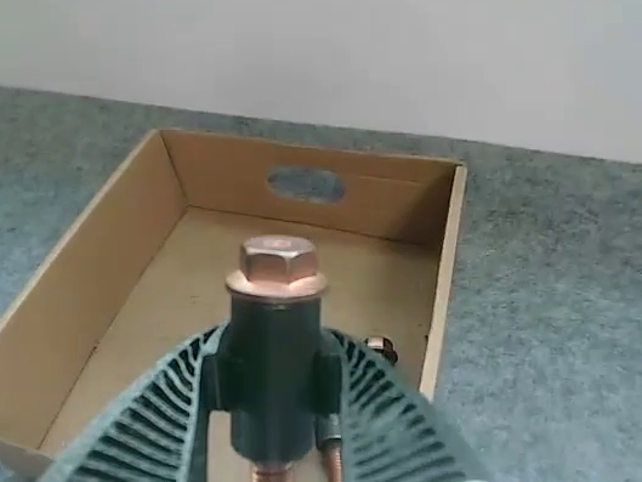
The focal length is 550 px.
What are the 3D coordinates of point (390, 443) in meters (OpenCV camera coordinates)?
(0.011, 0.032, 0.089)

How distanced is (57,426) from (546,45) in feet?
1.124

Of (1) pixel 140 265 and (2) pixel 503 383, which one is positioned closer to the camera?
(2) pixel 503 383

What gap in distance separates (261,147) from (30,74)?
1.003ft

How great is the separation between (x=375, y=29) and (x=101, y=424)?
0.319 m

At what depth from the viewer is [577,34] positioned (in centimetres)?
31.2

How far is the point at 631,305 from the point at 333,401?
24.3 cm

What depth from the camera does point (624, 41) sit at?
1.004 ft

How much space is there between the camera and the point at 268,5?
36.7cm

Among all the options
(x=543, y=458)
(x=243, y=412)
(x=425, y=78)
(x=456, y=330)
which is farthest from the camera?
(x=425, y=78)

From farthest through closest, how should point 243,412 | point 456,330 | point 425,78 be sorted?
1. point 425,78
2. point 456,330
3. point 243,412

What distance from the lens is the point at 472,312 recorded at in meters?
0.301

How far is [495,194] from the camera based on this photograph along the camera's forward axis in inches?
14.17

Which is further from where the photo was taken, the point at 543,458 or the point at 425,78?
the point at 425,78

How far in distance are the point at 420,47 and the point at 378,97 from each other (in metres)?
0.052

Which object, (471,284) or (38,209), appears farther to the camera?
(38,209)

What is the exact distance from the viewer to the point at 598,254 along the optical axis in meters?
0.319

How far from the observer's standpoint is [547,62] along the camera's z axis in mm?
330

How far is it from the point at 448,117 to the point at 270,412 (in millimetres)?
317

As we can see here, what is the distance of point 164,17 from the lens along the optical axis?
1.326ft

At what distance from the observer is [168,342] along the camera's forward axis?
0.313m

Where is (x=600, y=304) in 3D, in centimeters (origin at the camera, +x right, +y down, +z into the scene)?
(14.9, 3.4, 29.7)

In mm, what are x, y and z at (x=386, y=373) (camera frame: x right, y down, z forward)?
(12, 25, 104)
